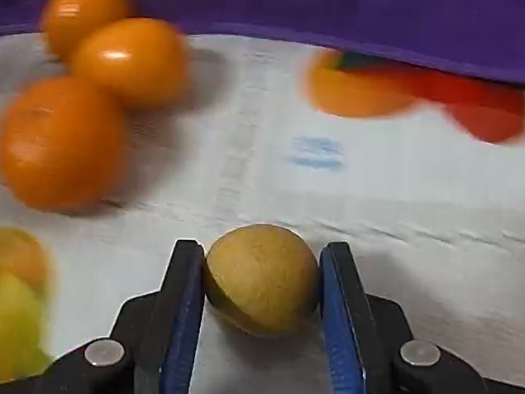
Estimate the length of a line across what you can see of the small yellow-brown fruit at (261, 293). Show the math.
Actual size ≈ 2.4 cm
Opposite edges: (261, 224), (261, 335)
Size in pixels = 335 − 224 = 111 px
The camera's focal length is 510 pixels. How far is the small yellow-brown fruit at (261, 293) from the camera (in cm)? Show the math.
Distance = focal length × actual size / size in pixels = 510 × 2.4 / 111 = 11.0 cm
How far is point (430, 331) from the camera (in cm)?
11.9
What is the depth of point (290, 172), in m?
0.155
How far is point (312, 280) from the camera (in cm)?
10.6
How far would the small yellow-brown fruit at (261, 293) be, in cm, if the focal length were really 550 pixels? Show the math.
Distance = focal length × actual size / size in pixels = 550 × 2.4 / 111 = 11.9 cm
